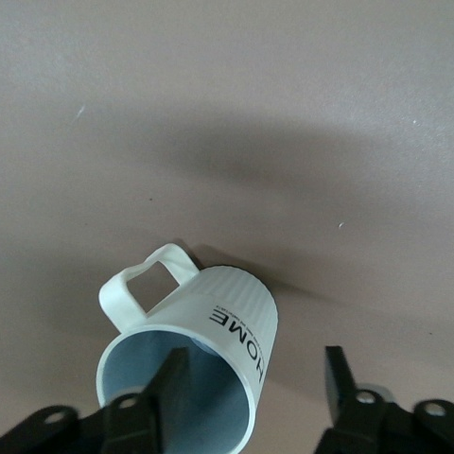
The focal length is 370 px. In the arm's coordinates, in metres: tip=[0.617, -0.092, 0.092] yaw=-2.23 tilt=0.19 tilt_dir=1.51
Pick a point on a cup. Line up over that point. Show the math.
Cup: pixel (218, 314)
Where the gripper would land: (285, 284)
Gap right in the image ≈ -0.027 m
Gap up in the image ≈ 0.007 m (measured in the arm's xy plane; from this camera angle, the point appears below the landing spot)
Image right, in the arm's axes = (cos(yaw), sin(yaw)) = (cos(-2.23), sin(-2.23)) = (-0.612, -0.790)
Image up, in the arm's axes = (-sin(yaw), cos(yaw)) = (0.790, -0.612)
Move = gap right × image right + gap up × image up = -0.027 × (-0.612, -0.790) + 0.007 × (0.790, -0.612) = (0.022, 0.017) m
New position = tip + move = (0.617, -0.092) + (0.022, 0.017) = (0.639, -0.075) m
Distance to move = √(0.022² + 0.017²) = 0.028 m
Lined up before moving (within 0.02 m)? 0.028 ≥ 0.02, so no
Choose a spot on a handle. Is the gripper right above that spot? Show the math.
Handle: pixel (120, 306)
Where the gripper would land: (285, 284)
Gap right in the image ≈ -0.074 m
Gap up in the image ≈ 0.014 m (measured in the arm's xy plane; from this camera angle, the point appears below the landing spot)
Image right, in the arm's axes = (cos(yaw), sin(yaw)) = (cos(-2.23), sin(-2.23)) = (-0.612, -0.790)
Image up, in the arm's axes = (-sin(yaw), cos(yaw)) = (0.790, -0.612)
Move = gap right × image right + gap up × image up = -0.074 × (-0.612, -0.790) + 0.014 × (0.790, -0.612) = (0.056, 0.050) m
New position = tip + move = (0.617, -0.092) + (0.056, 0.050) = (0.673, -0.042) m
Distance to move = √(0.056² + 0.050²) = 0.075 m
Lined up (within 0.02 m)? 0.075 ≥ 0.02, so no
